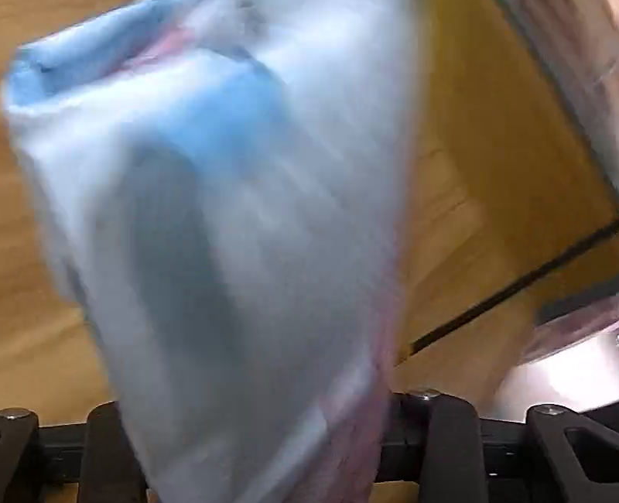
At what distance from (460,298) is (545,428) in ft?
1.269

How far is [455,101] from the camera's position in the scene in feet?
1.740

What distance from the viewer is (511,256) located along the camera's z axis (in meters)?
0.541

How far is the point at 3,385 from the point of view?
0.215 m

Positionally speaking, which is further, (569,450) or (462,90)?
(462,90)

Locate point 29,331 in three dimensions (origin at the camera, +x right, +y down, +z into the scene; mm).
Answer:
(-123, 36, 233)

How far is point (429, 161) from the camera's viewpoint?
1.714ft

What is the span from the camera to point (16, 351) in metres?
0.226

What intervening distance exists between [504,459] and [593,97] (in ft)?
1.506

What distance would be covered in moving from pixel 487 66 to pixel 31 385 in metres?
0.458

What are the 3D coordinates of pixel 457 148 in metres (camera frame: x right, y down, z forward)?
(0.144, -0.098, 0.542)

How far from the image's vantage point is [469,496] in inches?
2.83

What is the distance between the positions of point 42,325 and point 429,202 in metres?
0.343

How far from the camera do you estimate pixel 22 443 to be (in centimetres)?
7.8

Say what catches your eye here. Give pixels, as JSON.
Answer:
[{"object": "bag", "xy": [224, 207]}]

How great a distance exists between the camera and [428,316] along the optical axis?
42.5 centimetres
